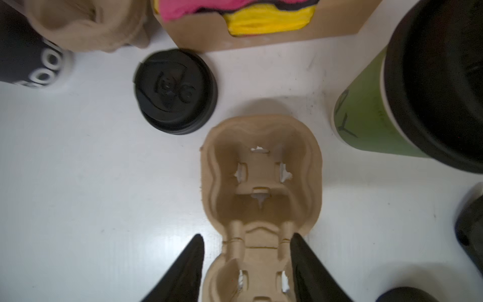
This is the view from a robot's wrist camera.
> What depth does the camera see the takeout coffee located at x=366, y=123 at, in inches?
4.8 inches
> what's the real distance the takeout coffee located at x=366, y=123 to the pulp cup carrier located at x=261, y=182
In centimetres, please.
11.1 centimetres
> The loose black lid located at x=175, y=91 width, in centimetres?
8.3 centimetres
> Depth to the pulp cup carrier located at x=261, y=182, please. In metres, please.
0.190 metres
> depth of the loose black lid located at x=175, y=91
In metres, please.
0.174 metres
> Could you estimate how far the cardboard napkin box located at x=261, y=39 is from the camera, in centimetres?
18.3 centimetres
